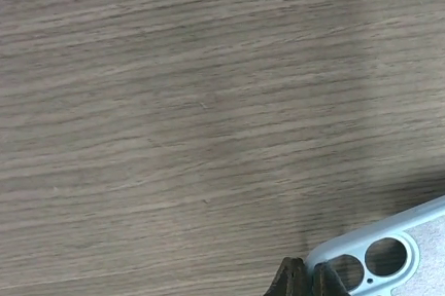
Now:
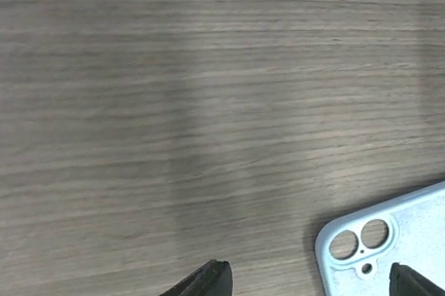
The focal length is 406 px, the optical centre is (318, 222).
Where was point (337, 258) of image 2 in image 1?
hidden
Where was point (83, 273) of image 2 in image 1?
[47, 280]
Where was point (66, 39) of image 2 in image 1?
out of view
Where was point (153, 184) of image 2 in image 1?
[96, 193]
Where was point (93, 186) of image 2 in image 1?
[38, 196]
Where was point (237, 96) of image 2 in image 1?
[170, 88]
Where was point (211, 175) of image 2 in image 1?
[155, 181]
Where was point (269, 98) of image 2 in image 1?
[209, 86]
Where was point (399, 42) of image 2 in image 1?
out of view
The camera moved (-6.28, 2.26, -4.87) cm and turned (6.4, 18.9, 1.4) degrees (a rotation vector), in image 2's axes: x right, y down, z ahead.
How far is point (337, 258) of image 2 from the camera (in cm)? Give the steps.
Same point in image 1: hidden, so can't triangulate
Estimated depth ≈ 20.6 cm
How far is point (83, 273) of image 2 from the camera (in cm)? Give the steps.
Same point in image 1: (47, 280)
Lens distortion: small
With the camera's turn undone = (47, 280) rotated by (-6.4, -18.9, -1.4) degrees = (-225, 371)
Shift in x = -225 − 83 = -308 px
Pixels from centre = -225 − 318 = -543 px
Depth = (focal length × move right − pixels from centre × move ahead) ÷ shift = (406 × (-6.28) − (-543) × (-4.87)) ÷ (-308) = (-2549.68 − 2644.41) ÷ (-308) = -5194.09 ÷ (-308) = 16.9 cm
